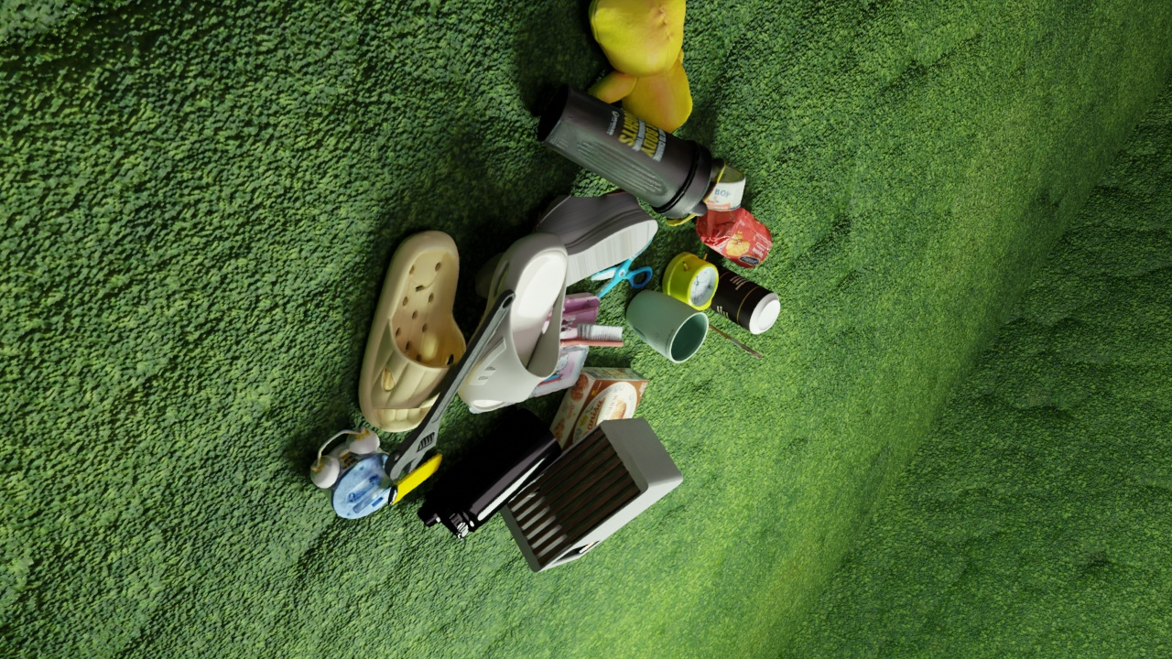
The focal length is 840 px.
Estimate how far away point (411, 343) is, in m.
0.91
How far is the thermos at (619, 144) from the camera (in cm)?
97.7
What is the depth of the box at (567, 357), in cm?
112.7
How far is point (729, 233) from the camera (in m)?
1.26
